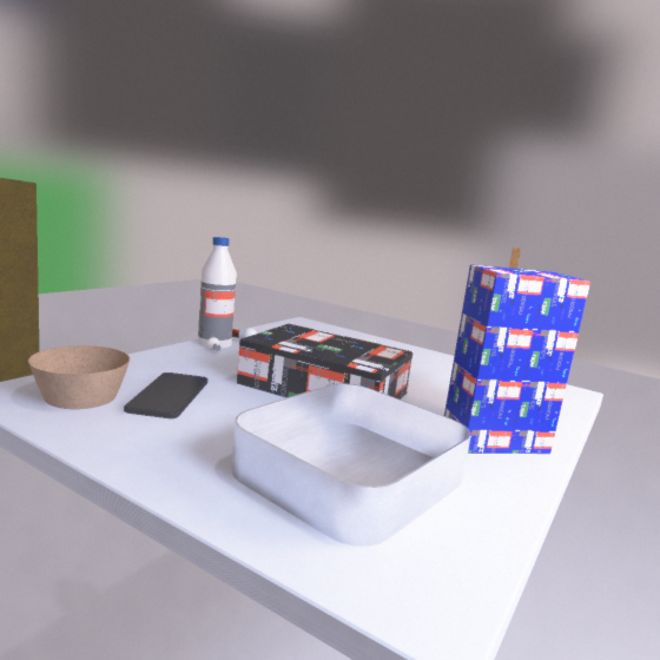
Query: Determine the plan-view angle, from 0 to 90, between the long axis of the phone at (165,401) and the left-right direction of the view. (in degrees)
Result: 86
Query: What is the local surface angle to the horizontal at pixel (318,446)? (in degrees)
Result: 0
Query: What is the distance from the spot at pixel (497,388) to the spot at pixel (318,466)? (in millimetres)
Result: 246
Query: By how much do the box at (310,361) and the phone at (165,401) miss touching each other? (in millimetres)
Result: 44
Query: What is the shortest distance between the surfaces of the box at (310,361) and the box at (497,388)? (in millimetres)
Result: 84
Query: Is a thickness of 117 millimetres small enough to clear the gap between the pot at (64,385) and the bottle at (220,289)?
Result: Yes
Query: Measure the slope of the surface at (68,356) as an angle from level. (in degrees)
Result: 73
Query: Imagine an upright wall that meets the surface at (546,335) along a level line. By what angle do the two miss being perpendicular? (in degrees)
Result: 90
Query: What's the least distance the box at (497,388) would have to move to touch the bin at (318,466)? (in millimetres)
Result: 46
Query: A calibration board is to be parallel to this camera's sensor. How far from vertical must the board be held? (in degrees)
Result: 14
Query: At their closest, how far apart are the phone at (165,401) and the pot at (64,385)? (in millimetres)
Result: 23
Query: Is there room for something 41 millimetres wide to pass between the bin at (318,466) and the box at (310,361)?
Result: No
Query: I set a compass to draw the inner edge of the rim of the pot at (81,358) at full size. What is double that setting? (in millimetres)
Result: 120
